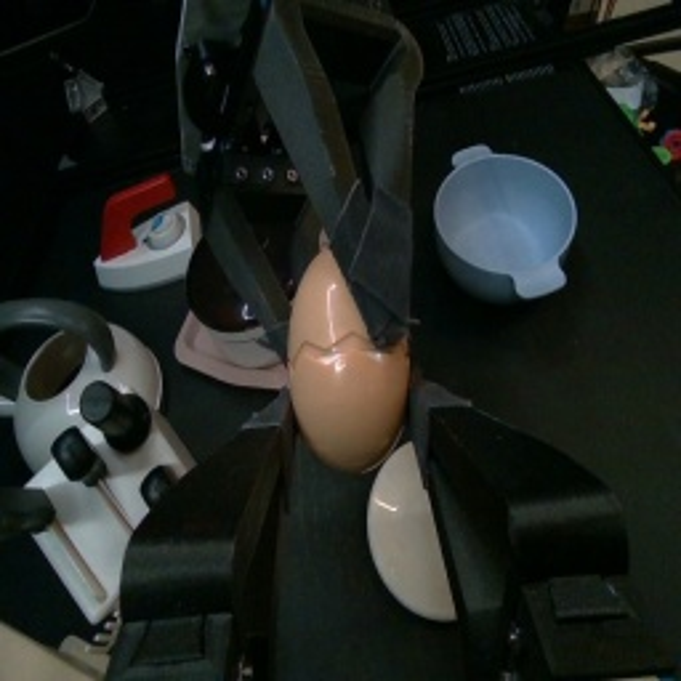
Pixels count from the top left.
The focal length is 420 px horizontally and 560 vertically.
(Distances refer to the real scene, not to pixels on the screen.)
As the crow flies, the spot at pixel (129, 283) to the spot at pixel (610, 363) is 488 millimetres.
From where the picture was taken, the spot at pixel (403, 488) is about 311 millimetres away.
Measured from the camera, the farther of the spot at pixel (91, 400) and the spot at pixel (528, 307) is the spot at pixel (528, 307).
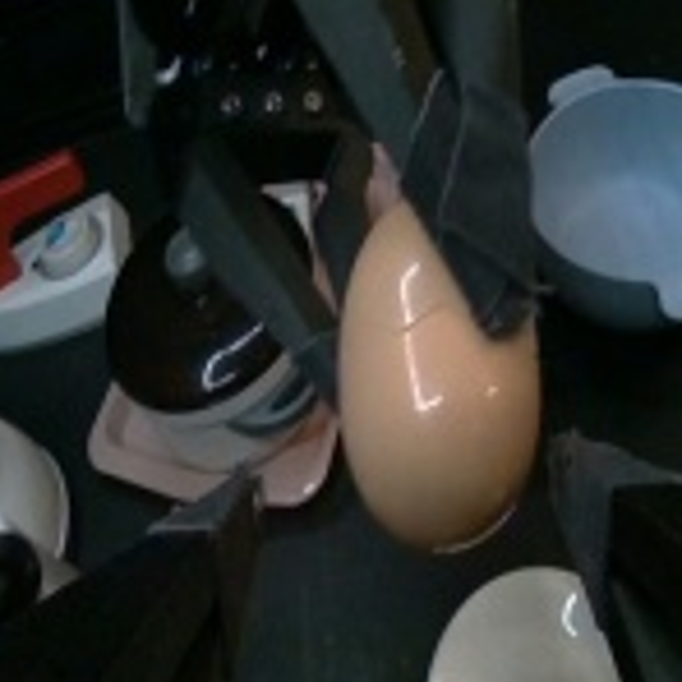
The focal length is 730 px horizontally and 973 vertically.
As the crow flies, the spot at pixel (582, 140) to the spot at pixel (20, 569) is 348 millimetres.
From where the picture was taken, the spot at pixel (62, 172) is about 487 millimetres away.
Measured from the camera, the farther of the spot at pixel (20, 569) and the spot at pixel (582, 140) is the spot at pixel (582, 140).
